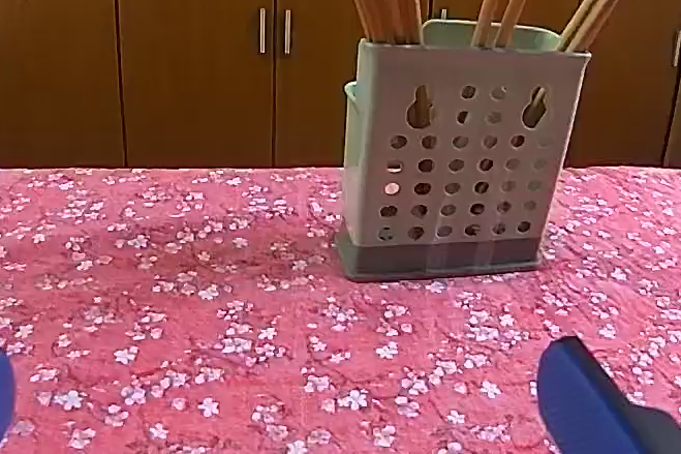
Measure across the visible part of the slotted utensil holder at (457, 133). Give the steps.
Real span: about 15.5 cm
Edges: (454, 274), (471, 20)
Apparent span = sqrt((471 - 454)^2 + (274 - 20)^2) = 255 px
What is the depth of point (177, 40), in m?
1.470
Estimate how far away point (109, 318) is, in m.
0.325
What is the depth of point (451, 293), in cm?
35.1
